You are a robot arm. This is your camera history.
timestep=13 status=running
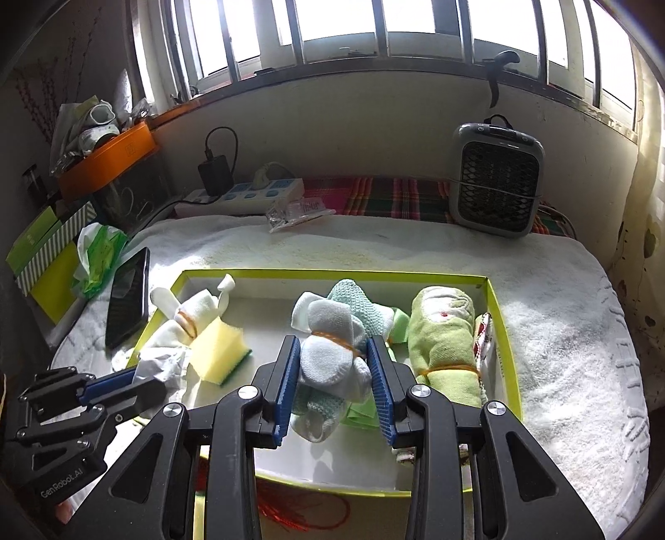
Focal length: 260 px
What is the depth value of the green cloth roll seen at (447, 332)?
Roughly 13.0 cm.

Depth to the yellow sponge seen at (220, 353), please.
That's 15.7 cm.

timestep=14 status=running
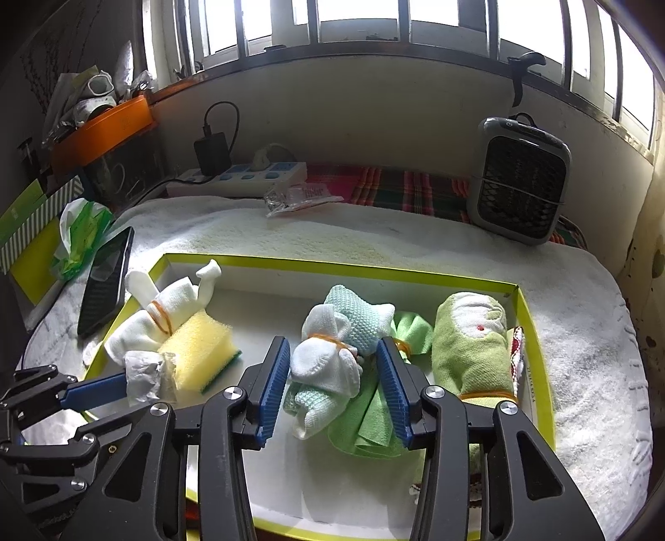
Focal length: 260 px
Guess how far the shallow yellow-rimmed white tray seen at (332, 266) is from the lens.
Somewhere near 16.3 cm.

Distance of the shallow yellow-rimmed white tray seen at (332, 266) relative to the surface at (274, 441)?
11.0 cm

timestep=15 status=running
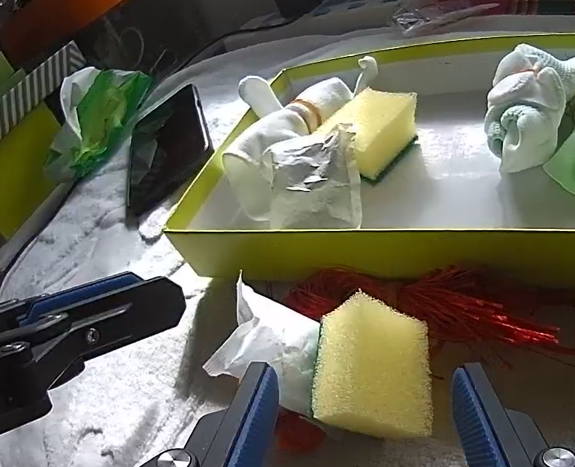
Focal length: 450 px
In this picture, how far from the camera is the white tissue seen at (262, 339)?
Depth: 13.1 cm.

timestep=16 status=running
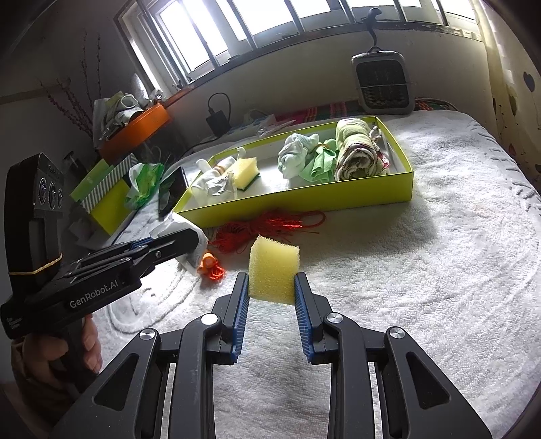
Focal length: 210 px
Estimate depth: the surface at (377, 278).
Looks like 13.4 cm.

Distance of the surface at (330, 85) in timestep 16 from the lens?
43.9 cm or so.

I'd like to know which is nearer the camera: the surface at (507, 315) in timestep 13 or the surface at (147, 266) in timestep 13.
The surface at (507, 315) in timestep 13 is nearer.

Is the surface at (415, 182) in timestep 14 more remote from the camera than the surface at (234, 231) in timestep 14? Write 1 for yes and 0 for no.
1

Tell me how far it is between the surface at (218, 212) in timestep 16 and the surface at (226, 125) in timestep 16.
Close to 41.4 cm.

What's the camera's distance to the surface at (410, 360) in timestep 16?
5.0 cm.

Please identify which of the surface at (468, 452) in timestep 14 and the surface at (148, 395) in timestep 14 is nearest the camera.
The surface at (468, 452) in timestep 14.

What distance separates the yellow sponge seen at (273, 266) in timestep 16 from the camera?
Roughly 11.5 cm from the viewpoint.

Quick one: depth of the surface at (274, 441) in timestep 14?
Its depth is about 11.5 cm.

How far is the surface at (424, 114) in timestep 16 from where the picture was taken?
About 25.8 cm from the camera.

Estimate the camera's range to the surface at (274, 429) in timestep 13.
Looks like 6.6 cm.

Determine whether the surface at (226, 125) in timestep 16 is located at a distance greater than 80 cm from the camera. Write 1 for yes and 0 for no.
0

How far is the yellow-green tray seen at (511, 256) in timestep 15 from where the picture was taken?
12.7 cm.

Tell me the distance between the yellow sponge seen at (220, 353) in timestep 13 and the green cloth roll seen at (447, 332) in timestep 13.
It comes to 14.4 cm.

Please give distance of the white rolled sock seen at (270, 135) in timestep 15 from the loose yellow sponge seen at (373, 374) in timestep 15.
About 14.0 cm, straight-line.

